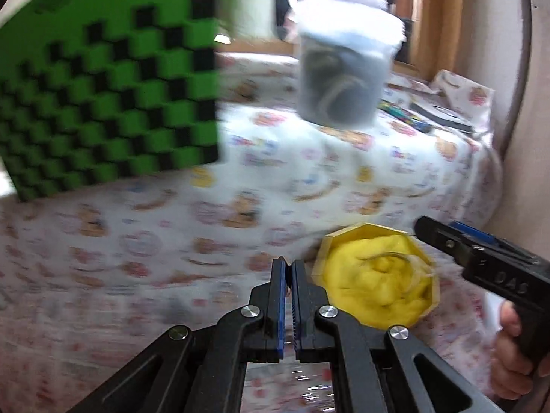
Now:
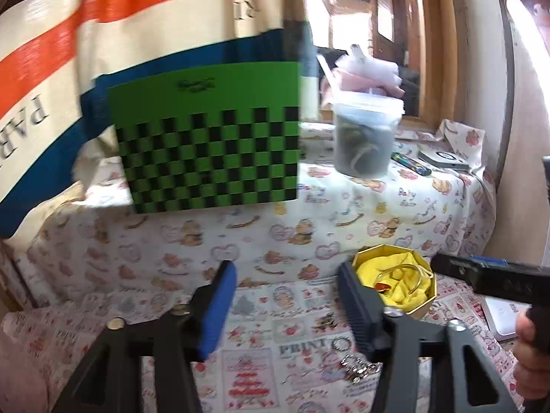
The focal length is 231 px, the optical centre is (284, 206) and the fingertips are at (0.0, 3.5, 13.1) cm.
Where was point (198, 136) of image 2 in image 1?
[61, 79]
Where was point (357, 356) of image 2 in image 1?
[327, 388]
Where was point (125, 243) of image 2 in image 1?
[30, 237]
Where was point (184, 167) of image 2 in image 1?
[49, 129]
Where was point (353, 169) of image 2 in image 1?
[324, 114]
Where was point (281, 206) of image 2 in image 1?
[204, 173]
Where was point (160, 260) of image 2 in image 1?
[67, 255]
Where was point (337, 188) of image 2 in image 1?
[297, 142]
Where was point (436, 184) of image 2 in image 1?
[441, 145]
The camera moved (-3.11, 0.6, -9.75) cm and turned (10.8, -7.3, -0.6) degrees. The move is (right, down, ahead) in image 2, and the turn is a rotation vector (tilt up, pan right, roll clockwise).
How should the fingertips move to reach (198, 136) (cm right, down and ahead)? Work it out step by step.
Match in image 1: (61, 79)
Lens distortion: too large to triangulate
Depth ≈ 17.8 cm
Right of the camera ≈ -7.2 cm
Down from the camera ≈ -5.8 cm
From the fingertips = (right, down, depth) − fingertips = (-7.2, -5.8, 17.8) − (0.0, 3.5, 13.1) = (-7.2, -9.3, 4.7) cm
Between the fingers? no
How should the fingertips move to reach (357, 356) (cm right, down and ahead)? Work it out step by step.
Match in image 1: (327, 388)
Lens distortion: too large to triangulate
Depth ≈ 20.3 cm
Right of the camera ≈ 7.9 cm
Down from the camera ≈ 16.3 cm
From the fingertips = (right, down, depth) − fingertips = (7.9, 16.3, 20.3) − (0.0, 3.5, 13.1) = (7.9, 12.8, 7.2) cm
Between the fingers? no
